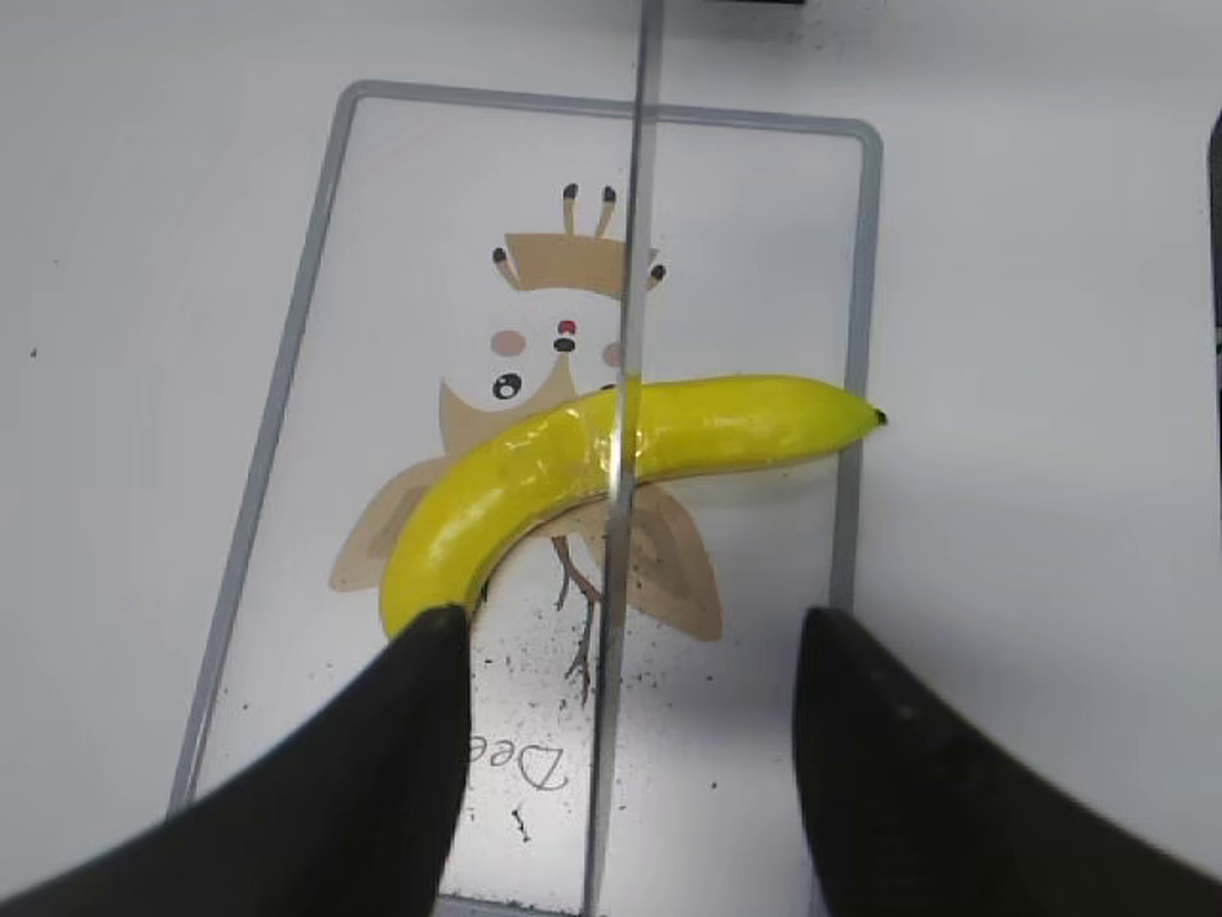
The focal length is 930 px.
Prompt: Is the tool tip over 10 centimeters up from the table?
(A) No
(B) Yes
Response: B

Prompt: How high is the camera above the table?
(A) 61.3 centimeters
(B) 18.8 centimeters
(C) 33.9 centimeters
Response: C

